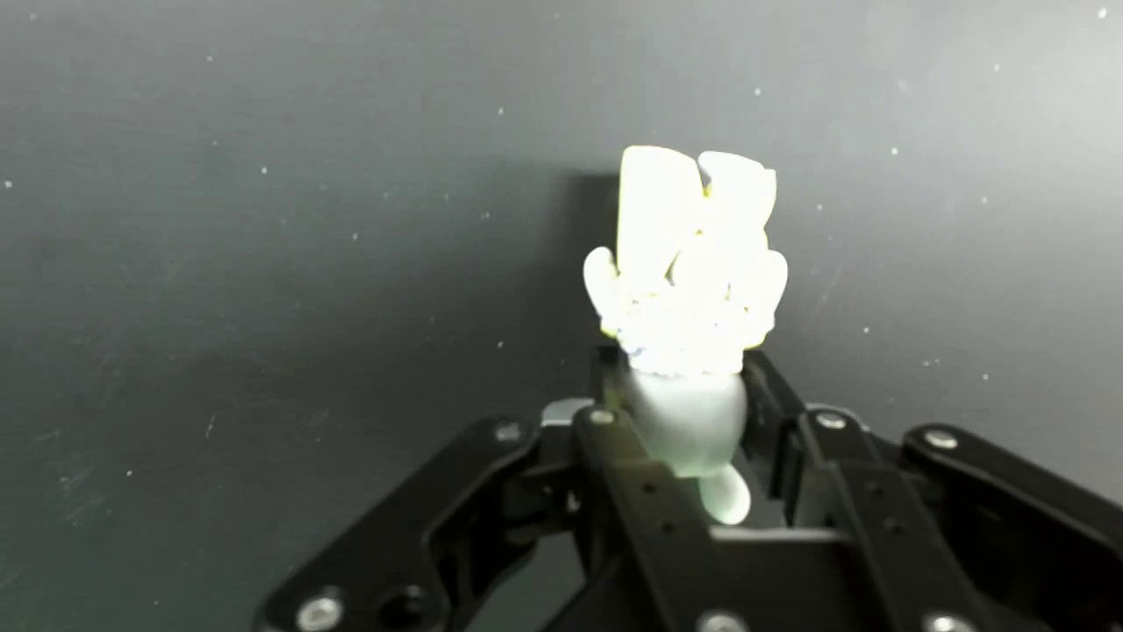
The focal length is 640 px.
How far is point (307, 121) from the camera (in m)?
0.175
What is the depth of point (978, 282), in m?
0.212
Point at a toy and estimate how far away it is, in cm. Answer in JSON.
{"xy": [689, 272], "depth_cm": 15.4}
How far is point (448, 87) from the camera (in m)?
0.176
